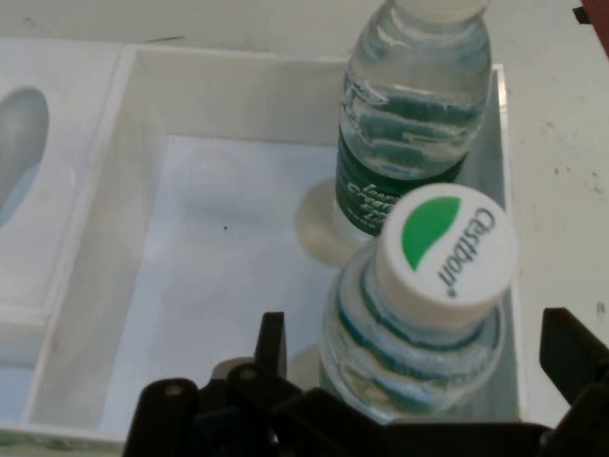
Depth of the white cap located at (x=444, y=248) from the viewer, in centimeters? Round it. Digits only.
13
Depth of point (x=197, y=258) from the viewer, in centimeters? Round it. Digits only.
34
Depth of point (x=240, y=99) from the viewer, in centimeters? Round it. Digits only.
34
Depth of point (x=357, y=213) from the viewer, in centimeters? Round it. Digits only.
29
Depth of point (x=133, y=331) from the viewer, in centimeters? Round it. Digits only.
32
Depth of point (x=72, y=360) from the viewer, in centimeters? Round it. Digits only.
26
